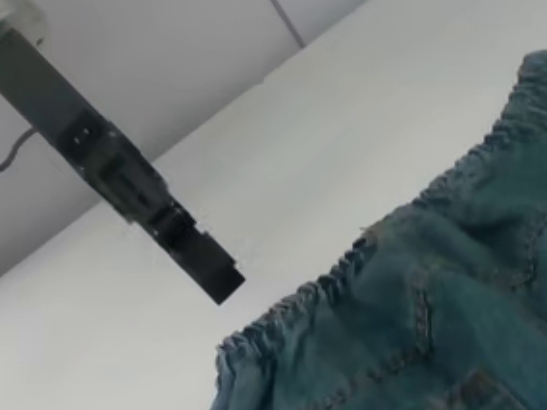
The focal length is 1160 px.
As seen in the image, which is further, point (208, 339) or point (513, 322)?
point (208, 339)

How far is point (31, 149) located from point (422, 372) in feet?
1.674

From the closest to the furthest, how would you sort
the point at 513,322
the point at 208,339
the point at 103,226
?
the point at 513,322 < the point at 208,339 < the point at 103,226

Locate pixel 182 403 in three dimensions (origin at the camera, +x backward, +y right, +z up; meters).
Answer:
(-0.591, -0.046, -0.100)

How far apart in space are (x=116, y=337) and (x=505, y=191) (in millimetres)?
266

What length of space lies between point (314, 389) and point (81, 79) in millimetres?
477

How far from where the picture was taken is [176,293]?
2.297 feet

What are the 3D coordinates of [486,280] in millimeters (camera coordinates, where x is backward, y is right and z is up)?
(-499, 91, -32)

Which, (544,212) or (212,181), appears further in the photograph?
(212,181)

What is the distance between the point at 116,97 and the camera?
36.57 inches

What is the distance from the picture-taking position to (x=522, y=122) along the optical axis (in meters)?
0.583

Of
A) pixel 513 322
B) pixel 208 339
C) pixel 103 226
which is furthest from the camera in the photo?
pixel 103 226

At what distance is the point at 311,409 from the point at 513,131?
18.3 cm

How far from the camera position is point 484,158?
57.9 centimetres

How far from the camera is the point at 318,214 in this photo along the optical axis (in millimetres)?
678

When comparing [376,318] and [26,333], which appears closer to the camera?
[376,318]

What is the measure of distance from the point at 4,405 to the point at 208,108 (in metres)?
0.338

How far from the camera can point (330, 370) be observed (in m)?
0.511

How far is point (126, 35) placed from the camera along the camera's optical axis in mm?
911

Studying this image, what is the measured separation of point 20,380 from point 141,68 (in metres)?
0.299

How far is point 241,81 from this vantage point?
0.959 m

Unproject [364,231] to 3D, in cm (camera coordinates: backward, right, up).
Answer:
(-58.6, 4.6, -1.4)

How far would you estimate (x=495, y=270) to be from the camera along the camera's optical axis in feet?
1.665
